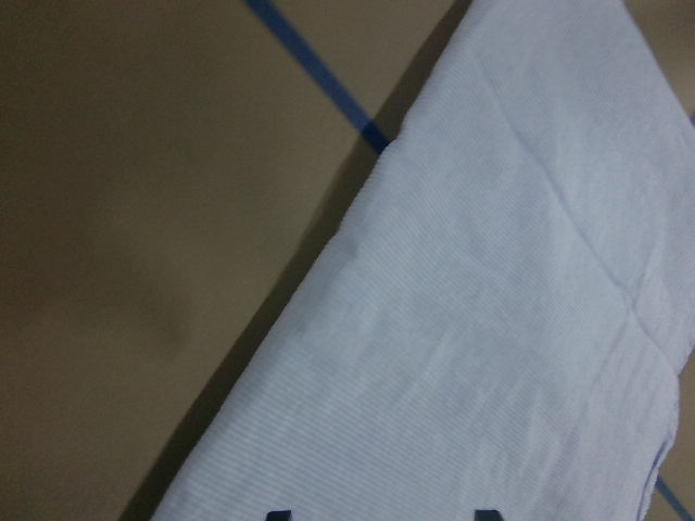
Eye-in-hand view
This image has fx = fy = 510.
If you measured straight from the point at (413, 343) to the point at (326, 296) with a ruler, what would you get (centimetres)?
~5.7 cm
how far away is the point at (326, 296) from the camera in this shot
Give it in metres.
~0.229 m
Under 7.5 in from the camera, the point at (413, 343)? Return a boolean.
false
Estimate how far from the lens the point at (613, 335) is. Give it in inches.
~14.2 in
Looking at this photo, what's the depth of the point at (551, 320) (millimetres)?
~317 mm
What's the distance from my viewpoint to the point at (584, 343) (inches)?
~13.4 in
